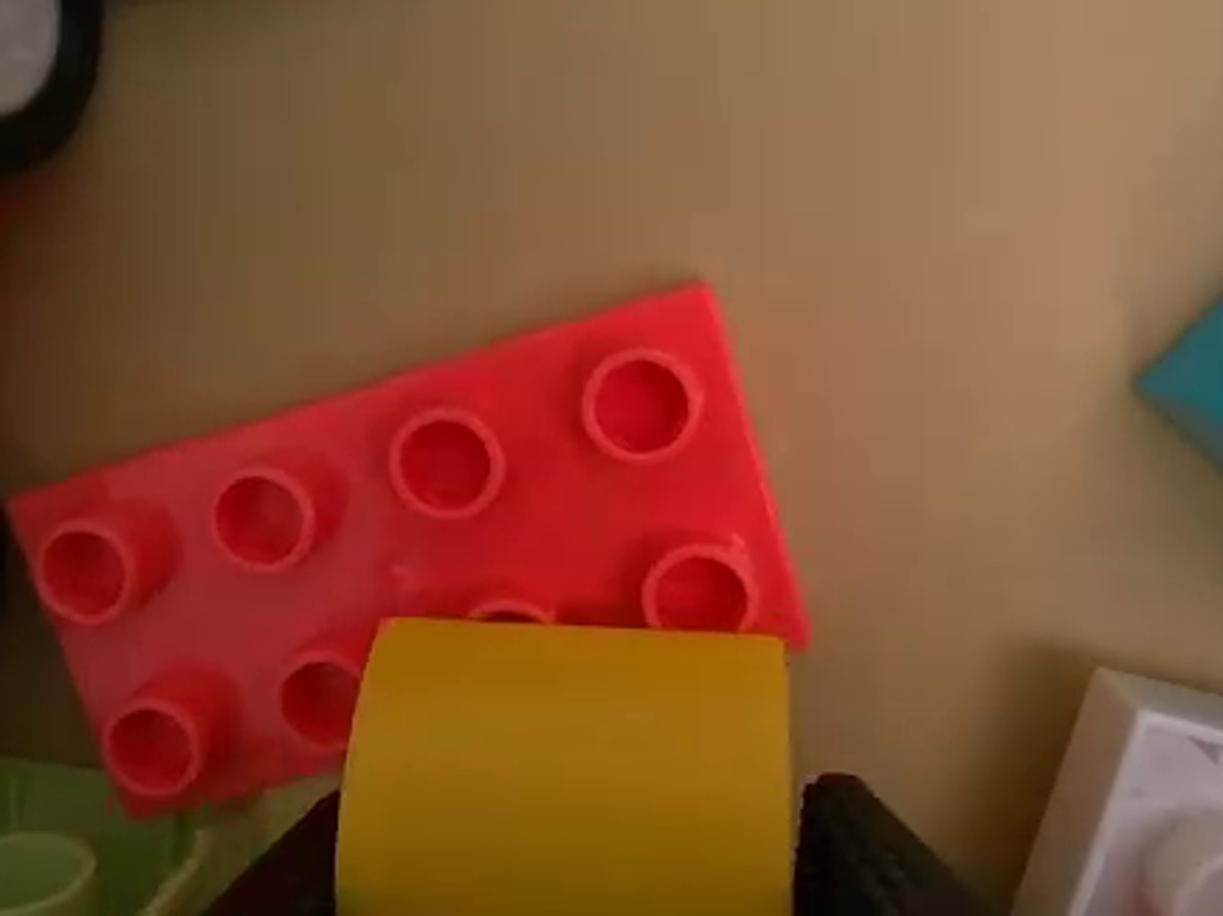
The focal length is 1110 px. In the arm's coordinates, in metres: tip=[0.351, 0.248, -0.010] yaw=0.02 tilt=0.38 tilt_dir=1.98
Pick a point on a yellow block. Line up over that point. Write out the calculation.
Yellow block: at (567, 818)
Going straight down, the gripper lands at: (593, 846)
Gap right in the image ≈ 0.000 m
Gap up in the image ≈ 0.011 m
Image right, in the arm's axes = (cos(yaw), sin(yaw)) = (cos(0.02), sin(0.02)) = (1.000, 0.020)
Image up, in the arm's axes = (-sin(yaw), cos(yaw)) = (-0.020, 1.000)
Move = gap right · image right + gap up · image up = 0.000 · (1.000, 0.020) + 0.011 · (-0.020, 1.000) = (0.000, 0.011) m
New position = tip + move = (0.351, 0.248) + (0.000, 0.011) = (0.351, 0.259) m
Length of the move = √(0.000² + 0.011²) = 0.011 m
Lined up already (within 0.02 m)? 0.011 < 0.02, so yes
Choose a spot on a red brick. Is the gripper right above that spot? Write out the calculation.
Red brick: at (443, 460)
Going straight down, the gripper lands at: (593, 846)
Gap right in the image ≈ -0.012 m
Gap up in the image ≈ 0.034 m
Image right, in the arm's axes = (cos(yaw), sin(yaw)) = (cos(0.02), sin(0.02)) = (1.000, 0.020)
Image up, in the arm's axes = (-sin(yaw), cos(yaw)) = (-0.020, 1.000)
Move = gap right · image right + gap up · image up = -0.012 · (1.000, 0.020) + 0.034 · (-0.020, 1.000) = (-0.013, 0.034) m
New position = tip + move = (0.351, 0.248) + (-0.013, 0.034) = (0.338, 0.282) m
Length of the move = √((-0.013)² + 0.034²) = 0.036 m
Lined up (within 0.02 m)? 0.036 ≥ 0.02, so no
